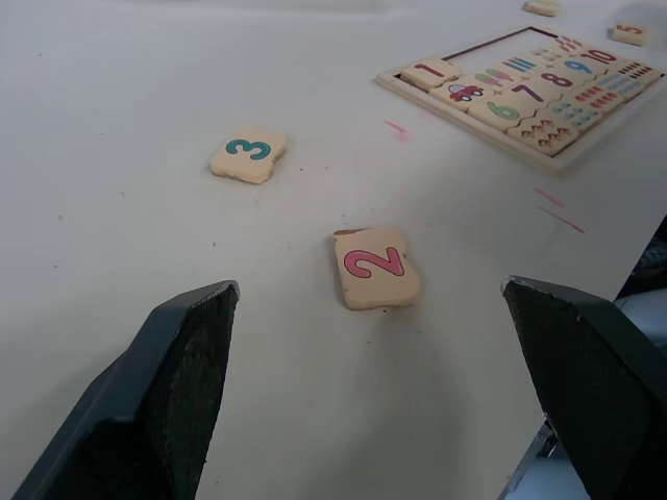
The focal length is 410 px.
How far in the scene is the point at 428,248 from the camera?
162 mm

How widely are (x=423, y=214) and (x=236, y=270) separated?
0.269 ft

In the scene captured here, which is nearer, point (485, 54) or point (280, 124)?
point (280, 124)

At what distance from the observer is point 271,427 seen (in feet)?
0.36

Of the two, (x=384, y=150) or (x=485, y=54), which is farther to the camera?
(x=485, y=54)

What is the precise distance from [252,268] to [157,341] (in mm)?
80

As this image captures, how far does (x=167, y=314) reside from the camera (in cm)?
7.4

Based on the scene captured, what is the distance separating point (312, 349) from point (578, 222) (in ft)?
0.45

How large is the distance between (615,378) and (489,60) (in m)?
0.29

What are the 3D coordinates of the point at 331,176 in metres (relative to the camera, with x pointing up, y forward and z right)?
(0.033, 0.188, -0.001)

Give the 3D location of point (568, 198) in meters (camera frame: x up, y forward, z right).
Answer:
(0.024, 0.194, 0.112)

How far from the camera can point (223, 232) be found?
0.16 m

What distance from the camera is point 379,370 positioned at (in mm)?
124

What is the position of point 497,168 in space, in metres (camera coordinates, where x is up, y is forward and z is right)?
(0.040, 0.205, 0.082)

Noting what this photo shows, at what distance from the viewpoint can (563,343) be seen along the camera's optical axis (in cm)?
7.7

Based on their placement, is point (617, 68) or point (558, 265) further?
point (617, 68)

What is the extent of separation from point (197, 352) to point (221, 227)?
90 mm

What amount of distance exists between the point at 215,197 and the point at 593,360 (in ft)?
0.47

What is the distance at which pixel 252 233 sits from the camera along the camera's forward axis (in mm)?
158

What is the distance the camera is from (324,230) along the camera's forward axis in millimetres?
163

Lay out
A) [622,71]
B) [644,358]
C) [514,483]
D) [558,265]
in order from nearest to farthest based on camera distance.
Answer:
[644,358] < [514,483] < [558,265] < [622,71]

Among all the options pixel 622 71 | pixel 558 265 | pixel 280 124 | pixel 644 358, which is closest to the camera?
pixel 644 358

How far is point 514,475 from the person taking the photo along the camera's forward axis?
0.11m
